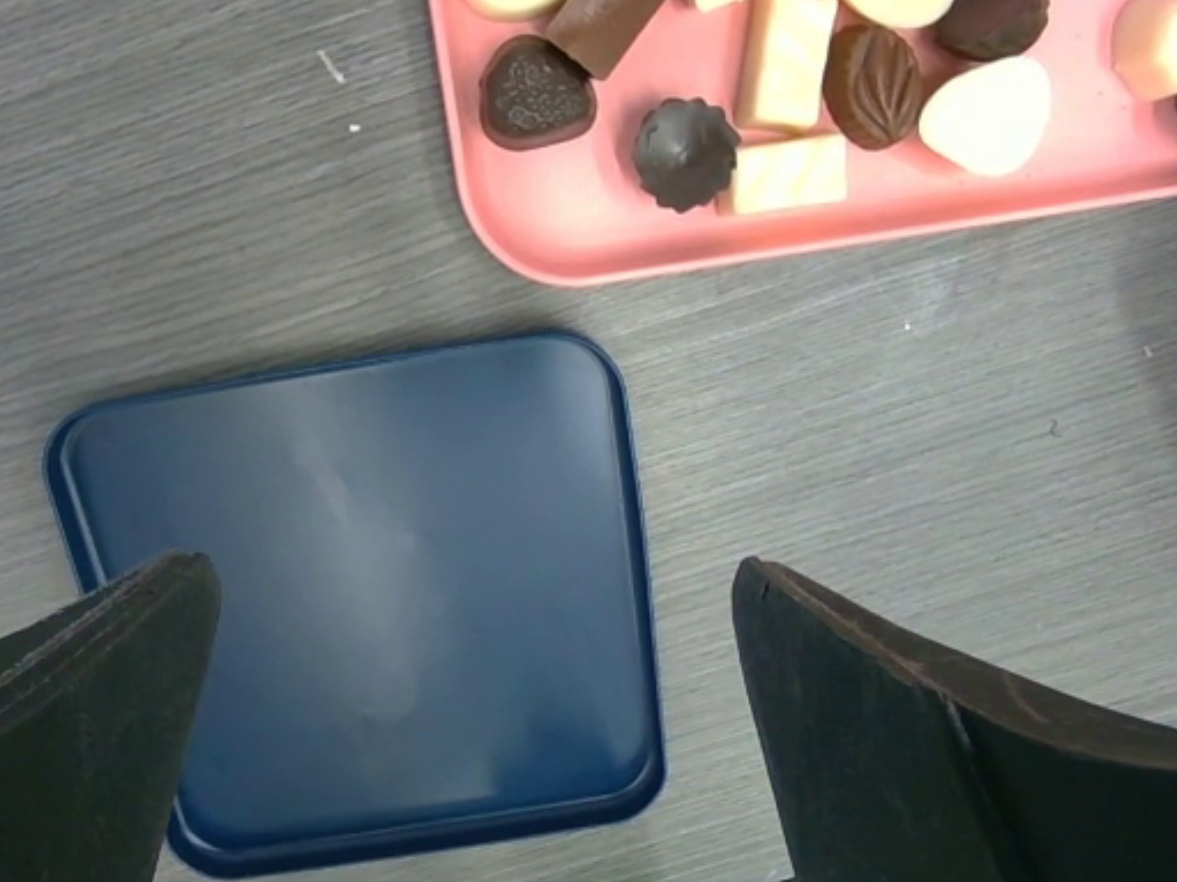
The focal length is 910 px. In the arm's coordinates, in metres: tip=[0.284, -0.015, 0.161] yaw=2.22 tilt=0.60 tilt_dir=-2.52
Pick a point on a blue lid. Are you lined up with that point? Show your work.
Blue lid: pixel (415, 523)
Going straight down, the gripper lands at: (467, 390)
Offset right in the image ≈ -0.018 m
Offset up in the image ≈ -0.045 m
Image right, in the arm's axes = (cos(yaw), sin(yaw)) = (cos(2.22), sin(2.22)) = (-0.605, 0.797)
Image up, in the arm's axes = (-sin(yaw), cos(yaw)) = (-0.797, -0.605)
Move = offset right × image right + offset up × image up = -0.018 × (-0.605, 0.797) + (-0.045) × (-0.797, -0.605) = (0.047, 0.013) m
New position = tip + move = (0.284, -0.015) + (0.047, 0.013) = (0.331, -0.002) m
Distance to move = √(0.047² + 0.013²) = 0.049 m
Lined up (within 0.02 m)? 0.049 ≥ 0.02, so no
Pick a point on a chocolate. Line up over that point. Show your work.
Chocolate: pixel (993, 19)
Going straight down, the gripper lands at: (467, 390)
Offset right in the image ≈ 0.141 m
Offset up in the image ≈ 0.108 m
Image right, in the arm's axes = (cos(yaw), sin(yaw)) = (cos(2.22), sin(2.22)) = (-0.605, 0.797)
Image up, in the arm's axes = (-sin(yaw), cos(yaw)) = (-0.797, -0.605)
Move = offset right × image right + offset up × image up = 0.141 × (-0.605, 0.797) + 0.108 × (-0.797, -0.605) = (-0.171, 0.047) m
New position = tip + move = (0.284, -0.015) + (-0.171, 0.047) = (0.113, 0.032) m
Distance to move = √((-0.171)² + 0.047²) = 0.177 m
Lined up to begin with (within 0.02 m)? 0.177 ≥ 0.02, so no
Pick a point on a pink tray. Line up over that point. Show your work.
Pink tray: pixel (565, 213)
Going straight down, the gripper lands at: (467, 390)
Offset right in the image ≈ 0.030 m
Offset up in the image ≈ 0.055 m
Image right, in the arm's axes = (cos(yaw), sin(yaw)) = (cos(2.22), sin(2.22)) = (-0.605, 0.797)
Image up, in the arm's axes = (-sin(yaw), cos(yaw)) = (-0.797, -0.605)
Move = offset right × image right + offset up × image up = 0.030 × (-0.605, 0.797) + 0.055 × (-0.797, -0.605) = (-0.062, -0.009) m
New position = tip + move = (0.284, -0.015) + (-0.062, -0.009) = (0.222, -0.024) m
Distance to move = √((-0.062)² + (-0.009)²) = 0.063 m
Lined up to begin with (within 0.02 m)? 0.063 ≥ 0.02, so no
